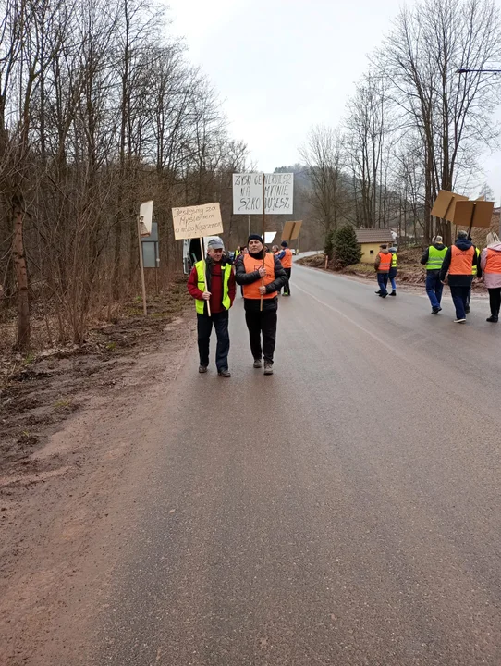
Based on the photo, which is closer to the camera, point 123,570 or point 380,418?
point 123,570

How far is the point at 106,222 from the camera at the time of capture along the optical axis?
14.2m

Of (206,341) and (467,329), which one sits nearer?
(206,341)

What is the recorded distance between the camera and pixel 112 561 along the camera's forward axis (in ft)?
9.34

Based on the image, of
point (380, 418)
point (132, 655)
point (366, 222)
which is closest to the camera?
point (132, 655)

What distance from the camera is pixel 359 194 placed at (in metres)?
57.1

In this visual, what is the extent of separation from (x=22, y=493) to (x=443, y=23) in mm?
32281

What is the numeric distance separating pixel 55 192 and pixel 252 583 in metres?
9.15

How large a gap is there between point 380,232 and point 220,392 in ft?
149

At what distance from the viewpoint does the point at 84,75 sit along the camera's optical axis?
10.1 meters

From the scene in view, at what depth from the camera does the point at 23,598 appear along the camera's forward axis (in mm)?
2574

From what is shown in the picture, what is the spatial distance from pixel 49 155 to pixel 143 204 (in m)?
3.21

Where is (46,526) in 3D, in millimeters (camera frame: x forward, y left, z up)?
(3262, 1295, -1230)

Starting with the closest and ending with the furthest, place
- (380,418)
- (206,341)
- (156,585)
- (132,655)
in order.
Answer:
(132,655), (156,585), (380,418), (206,341)

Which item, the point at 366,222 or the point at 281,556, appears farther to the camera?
the point at 366,222

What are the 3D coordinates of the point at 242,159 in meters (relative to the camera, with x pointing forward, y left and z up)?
(40.78, 0.62, 13.77)

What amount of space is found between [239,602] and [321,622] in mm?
396

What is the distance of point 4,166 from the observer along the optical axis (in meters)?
7.35

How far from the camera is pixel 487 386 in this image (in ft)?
19.7

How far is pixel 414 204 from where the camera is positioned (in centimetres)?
3981

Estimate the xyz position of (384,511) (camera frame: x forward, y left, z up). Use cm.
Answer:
(325, -85, -113)

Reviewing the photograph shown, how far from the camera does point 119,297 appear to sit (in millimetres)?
15227

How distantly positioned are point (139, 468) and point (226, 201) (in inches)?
1467
